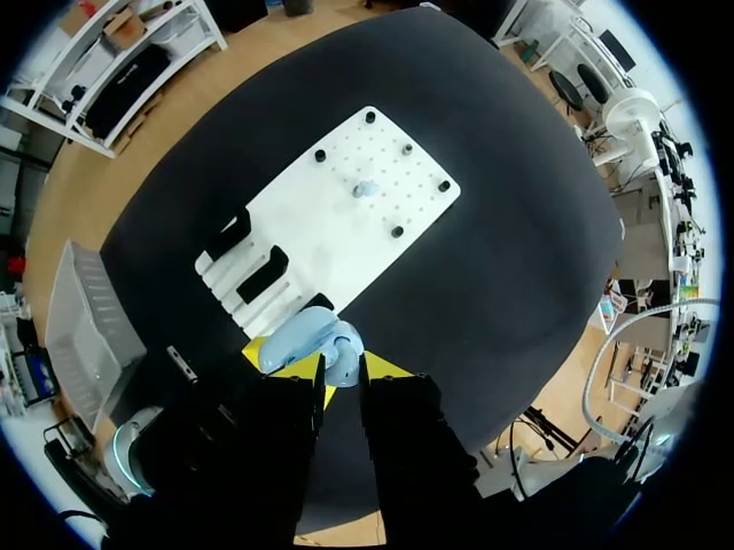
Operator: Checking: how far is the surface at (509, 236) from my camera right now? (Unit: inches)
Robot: approximately 10.4 in
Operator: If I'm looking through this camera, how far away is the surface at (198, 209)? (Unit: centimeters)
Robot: approximately 25.8 cm
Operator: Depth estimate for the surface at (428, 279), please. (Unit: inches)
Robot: approximately 10.3 in
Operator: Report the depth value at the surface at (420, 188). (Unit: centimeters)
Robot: approximately 25.9 cm
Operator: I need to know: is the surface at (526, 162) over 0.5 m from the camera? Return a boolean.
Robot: false
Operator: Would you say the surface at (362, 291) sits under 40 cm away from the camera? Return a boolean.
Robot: true
